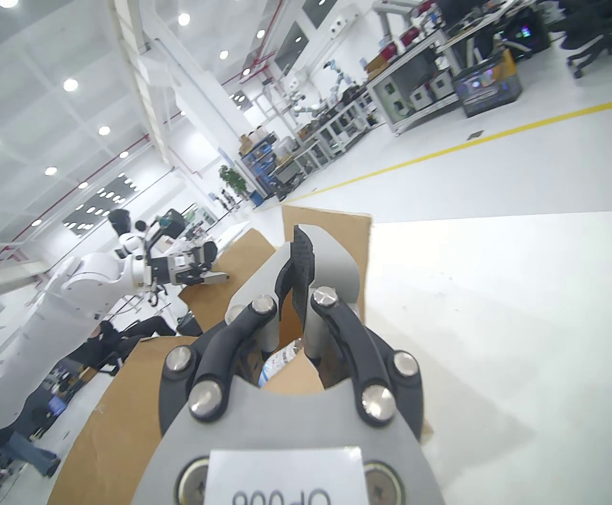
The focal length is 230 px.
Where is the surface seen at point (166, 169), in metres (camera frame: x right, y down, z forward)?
(-3.898, -2.213, 6.798)

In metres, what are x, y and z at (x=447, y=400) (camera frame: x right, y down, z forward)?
(0.181, 0.190, 0.259)

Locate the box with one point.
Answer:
[330, 225]

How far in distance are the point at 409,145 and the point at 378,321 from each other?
310.4 centimetres

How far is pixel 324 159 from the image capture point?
17.860 feet

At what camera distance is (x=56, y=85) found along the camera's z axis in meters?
3.999

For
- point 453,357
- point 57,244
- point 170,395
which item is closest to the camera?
point 170,395

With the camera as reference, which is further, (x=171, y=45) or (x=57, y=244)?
(x=57, y=244)

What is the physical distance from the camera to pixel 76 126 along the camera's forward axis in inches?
196.82

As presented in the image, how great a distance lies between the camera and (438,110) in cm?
308.9

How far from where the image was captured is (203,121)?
219.70 inches

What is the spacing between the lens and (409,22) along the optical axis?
303.5cm

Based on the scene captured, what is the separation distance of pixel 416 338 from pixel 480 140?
229.5cm

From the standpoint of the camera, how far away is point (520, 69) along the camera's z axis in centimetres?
237.3

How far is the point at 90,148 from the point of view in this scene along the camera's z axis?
5.747 meters

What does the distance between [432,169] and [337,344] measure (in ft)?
7.918

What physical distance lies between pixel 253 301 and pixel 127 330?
8.916 ft

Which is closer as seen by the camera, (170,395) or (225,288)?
(170,395)
